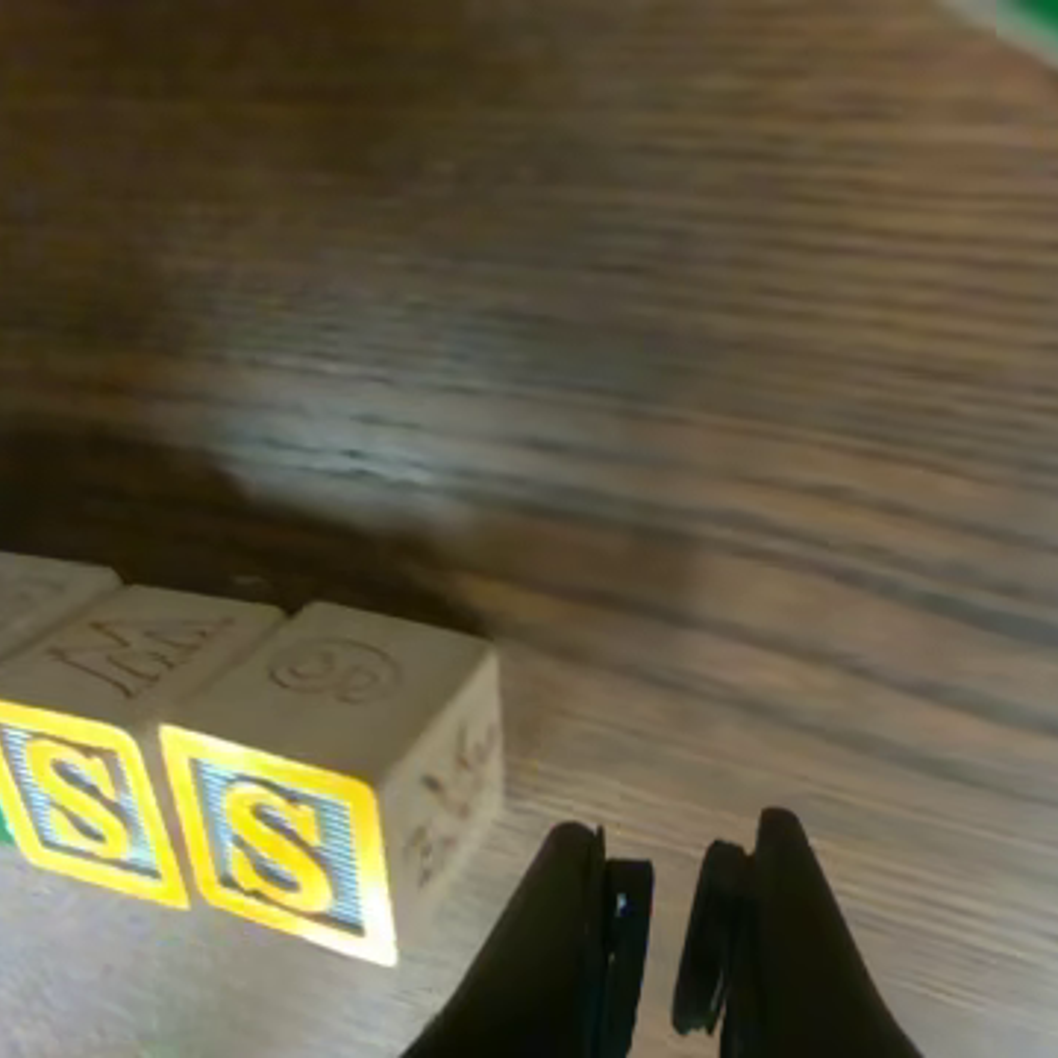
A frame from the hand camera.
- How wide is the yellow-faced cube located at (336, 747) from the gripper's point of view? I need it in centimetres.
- 4.5 centimetres.
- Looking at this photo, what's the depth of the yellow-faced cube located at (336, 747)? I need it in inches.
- 4.3 inches.
